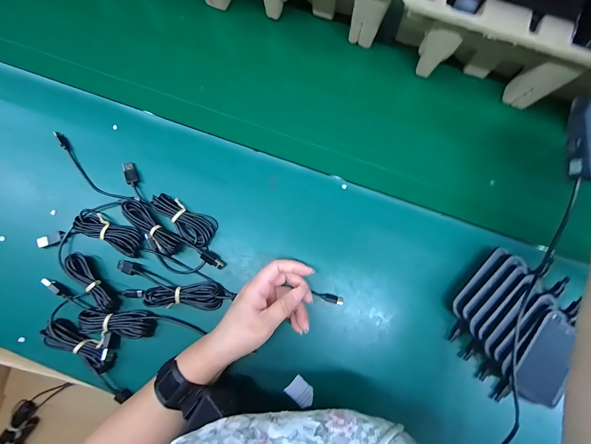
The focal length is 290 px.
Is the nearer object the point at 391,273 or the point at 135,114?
the point at 391,273

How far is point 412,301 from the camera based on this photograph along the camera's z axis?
361 millimetres

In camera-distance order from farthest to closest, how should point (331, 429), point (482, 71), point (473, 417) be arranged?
point (482, 71)
point (473, 417)
point (331, 429)

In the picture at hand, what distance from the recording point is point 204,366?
295 millimetres

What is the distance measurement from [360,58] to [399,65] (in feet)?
0.190

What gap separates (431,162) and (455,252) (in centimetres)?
16.0

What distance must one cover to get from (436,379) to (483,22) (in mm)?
398

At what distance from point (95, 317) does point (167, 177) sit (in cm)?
19.5

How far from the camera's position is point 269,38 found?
17.71 inches

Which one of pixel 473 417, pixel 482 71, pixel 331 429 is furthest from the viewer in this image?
pixel 482 71

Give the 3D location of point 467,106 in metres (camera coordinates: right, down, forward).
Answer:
(0.248, -0.167, 0.419)

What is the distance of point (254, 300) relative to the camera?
30.3 cm

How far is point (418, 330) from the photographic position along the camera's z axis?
1.167 ft

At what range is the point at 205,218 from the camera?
37.7cm

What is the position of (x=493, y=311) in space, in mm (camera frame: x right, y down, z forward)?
(230, 103, 335)

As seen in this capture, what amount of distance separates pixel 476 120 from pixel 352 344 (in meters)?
0.357

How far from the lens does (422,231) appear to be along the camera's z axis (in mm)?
368

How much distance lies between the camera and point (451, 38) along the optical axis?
1.107ft

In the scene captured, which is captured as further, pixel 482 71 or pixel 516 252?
pixel 482 71

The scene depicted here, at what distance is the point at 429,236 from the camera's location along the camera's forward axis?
366 millimetres

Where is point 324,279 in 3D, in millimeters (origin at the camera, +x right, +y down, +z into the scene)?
(37, 74, 373)

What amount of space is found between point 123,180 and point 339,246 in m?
0.294

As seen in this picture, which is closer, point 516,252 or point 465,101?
point 516,252
